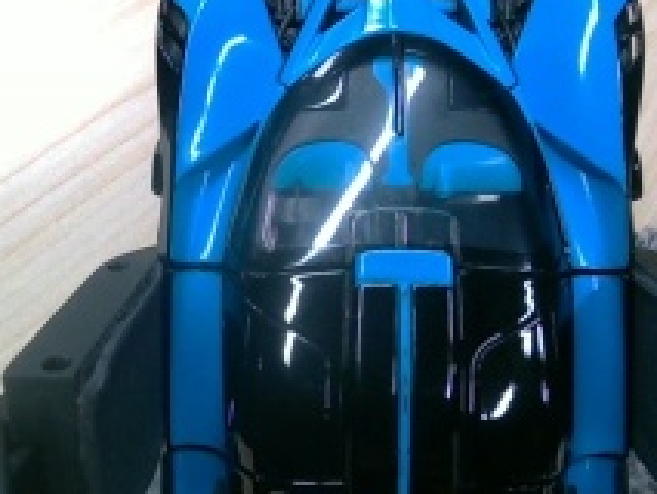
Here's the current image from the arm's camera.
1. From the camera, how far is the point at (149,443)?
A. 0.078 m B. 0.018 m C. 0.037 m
A.
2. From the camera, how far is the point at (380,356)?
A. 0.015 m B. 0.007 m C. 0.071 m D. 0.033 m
C.
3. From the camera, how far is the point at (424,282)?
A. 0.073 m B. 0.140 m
A.
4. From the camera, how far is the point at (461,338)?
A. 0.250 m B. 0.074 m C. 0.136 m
B.
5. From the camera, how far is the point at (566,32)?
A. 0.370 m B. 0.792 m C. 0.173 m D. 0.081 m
D.
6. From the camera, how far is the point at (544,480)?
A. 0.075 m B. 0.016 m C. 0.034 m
A.
